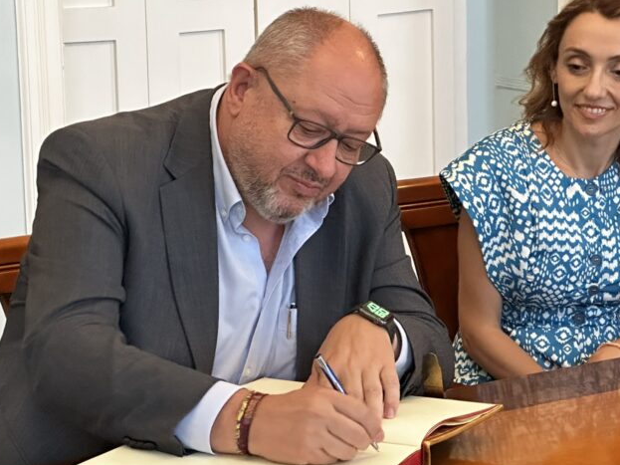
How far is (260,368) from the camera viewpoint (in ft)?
6.64

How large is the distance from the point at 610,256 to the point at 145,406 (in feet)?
4.30

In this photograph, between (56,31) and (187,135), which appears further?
(56,31)

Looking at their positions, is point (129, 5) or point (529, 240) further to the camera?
point (129, 5)

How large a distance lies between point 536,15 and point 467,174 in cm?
235

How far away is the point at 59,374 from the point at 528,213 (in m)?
1.20

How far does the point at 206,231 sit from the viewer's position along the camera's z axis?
6.35 feet

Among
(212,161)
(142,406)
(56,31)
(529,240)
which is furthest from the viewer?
(56,31)

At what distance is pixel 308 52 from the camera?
184 centimetres

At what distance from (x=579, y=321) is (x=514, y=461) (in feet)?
3.57

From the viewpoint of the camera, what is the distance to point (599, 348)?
2.64 m

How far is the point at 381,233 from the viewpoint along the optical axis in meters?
2.09

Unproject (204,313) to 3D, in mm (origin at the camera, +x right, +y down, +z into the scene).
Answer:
(-138, 106, 1929)

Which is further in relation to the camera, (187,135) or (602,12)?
(602,12)

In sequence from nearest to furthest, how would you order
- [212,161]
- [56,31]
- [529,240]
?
[212,161]
[529,240]
[56,31]

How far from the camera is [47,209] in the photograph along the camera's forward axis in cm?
189

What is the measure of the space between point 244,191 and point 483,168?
32.6 inches

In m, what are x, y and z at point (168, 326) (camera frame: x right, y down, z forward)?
(-0.18, 0.12, 1.91)

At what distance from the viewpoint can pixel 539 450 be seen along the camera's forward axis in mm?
1727

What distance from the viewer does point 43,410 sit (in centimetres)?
183

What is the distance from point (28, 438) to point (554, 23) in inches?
55.2

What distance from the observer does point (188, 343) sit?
192cm

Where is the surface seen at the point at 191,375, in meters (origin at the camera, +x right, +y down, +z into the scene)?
(-0.13, 0.16, 1.68)
